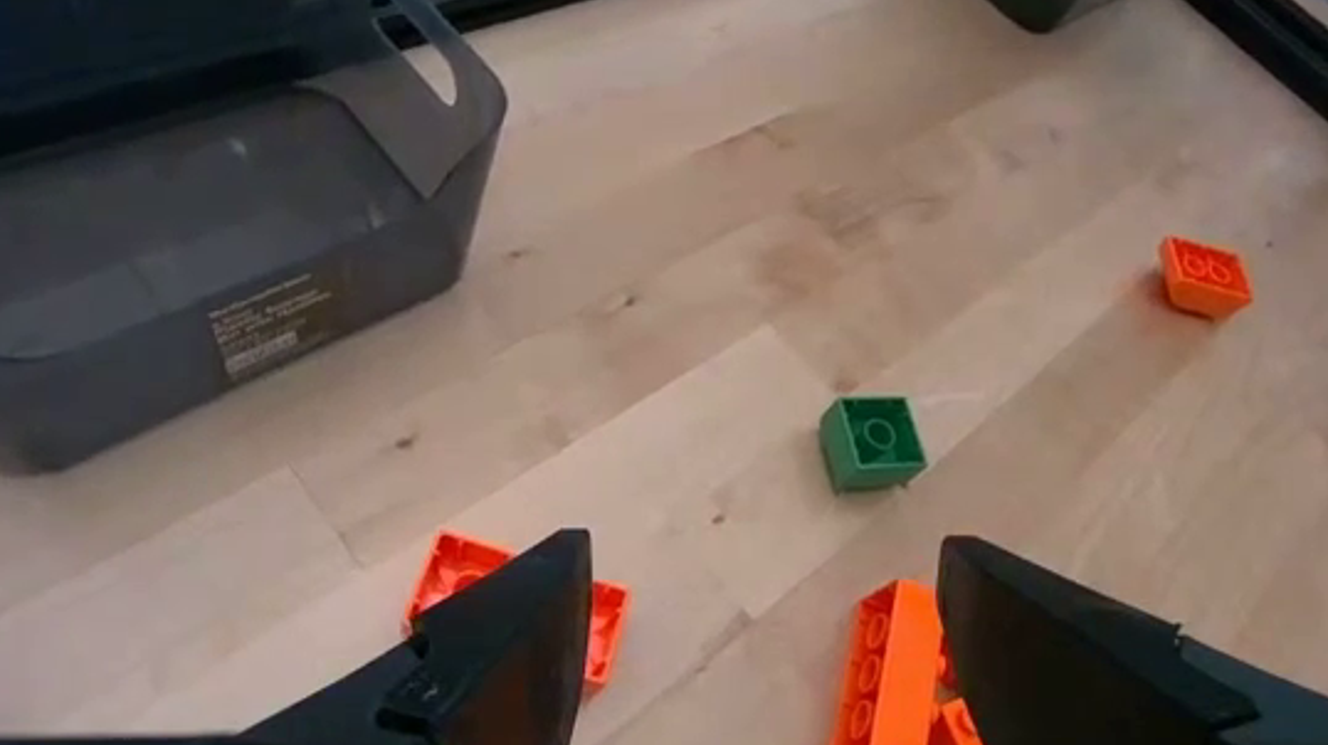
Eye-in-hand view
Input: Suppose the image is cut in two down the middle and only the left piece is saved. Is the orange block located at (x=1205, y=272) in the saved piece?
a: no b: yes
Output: a
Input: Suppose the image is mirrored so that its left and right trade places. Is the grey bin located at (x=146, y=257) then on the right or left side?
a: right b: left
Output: a
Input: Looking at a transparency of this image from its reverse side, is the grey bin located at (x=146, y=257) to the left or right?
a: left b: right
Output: b
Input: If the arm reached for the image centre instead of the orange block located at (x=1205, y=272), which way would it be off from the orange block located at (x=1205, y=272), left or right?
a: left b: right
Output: a
